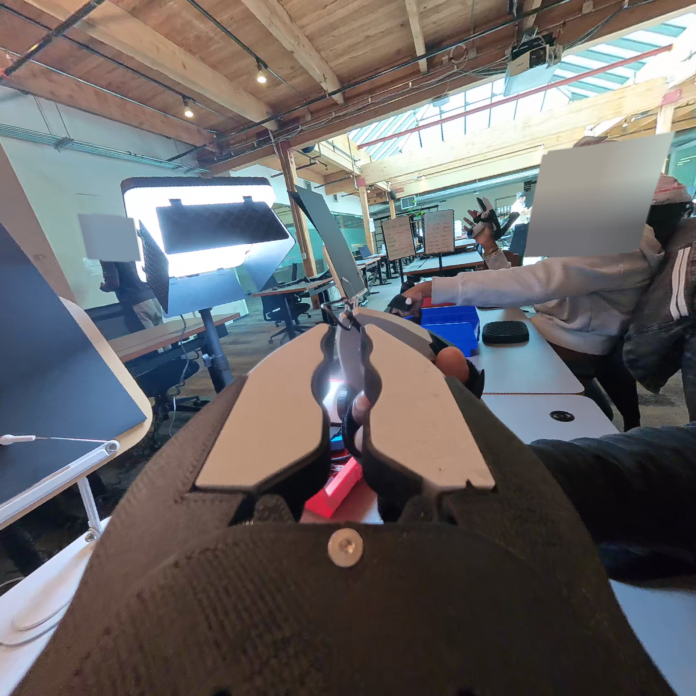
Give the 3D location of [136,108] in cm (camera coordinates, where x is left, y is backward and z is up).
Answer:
(286.3, -395.3, 323.6)

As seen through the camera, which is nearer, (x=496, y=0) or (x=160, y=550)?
(x=160, y=550)

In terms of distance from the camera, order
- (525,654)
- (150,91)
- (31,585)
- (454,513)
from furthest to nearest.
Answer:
(150,91), (31,585), (454,513), (525,654)

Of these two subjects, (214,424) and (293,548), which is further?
(214,424)

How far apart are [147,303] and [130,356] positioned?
4.807ft

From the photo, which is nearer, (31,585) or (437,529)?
(437,529)

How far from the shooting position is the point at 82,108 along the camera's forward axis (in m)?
3.455

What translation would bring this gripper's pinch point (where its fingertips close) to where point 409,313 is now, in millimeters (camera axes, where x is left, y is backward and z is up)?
(-175, -691, 90)

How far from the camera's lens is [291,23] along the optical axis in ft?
10.060

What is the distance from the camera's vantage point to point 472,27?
11.670 feet

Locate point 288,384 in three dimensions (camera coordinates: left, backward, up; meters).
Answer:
(0.019, -0.091, -0.011)

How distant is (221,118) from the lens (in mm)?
4719

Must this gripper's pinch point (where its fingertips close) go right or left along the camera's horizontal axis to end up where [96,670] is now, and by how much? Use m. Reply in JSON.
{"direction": "left", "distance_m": 0.032}

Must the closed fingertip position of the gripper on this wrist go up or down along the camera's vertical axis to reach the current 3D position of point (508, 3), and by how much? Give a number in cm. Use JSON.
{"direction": "up", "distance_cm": 389.6}

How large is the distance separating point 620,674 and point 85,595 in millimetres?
79

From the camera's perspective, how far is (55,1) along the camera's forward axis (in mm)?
2202

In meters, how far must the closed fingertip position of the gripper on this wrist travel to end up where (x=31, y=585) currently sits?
0.563

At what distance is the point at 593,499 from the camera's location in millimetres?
211

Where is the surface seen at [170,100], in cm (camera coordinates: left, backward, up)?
(244.9, -403.9, 342.7)

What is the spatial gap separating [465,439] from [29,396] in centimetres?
47.5

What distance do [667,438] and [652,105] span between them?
6802mm

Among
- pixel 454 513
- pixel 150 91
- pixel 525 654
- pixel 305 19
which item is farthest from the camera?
pixel 150 91

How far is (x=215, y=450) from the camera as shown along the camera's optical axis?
0.071m

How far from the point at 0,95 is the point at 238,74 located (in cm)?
259.1

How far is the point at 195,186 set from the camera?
40.3cm

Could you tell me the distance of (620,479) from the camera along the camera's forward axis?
21.3 centimetres

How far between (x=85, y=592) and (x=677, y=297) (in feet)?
3.560
